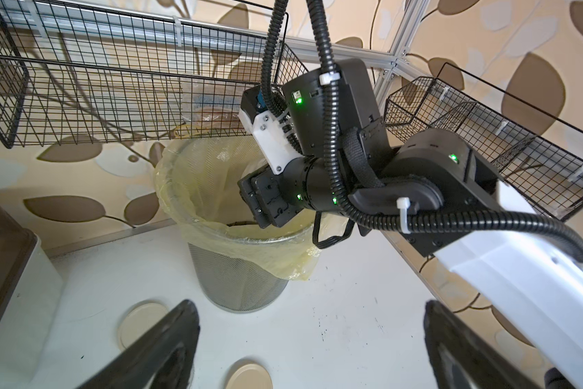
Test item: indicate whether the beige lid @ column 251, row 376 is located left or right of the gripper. left
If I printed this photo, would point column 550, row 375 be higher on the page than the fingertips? no
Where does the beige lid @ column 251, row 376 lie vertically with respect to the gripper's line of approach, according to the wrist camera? 38.6 centimeters down
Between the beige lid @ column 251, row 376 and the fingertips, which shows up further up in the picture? the fingertips
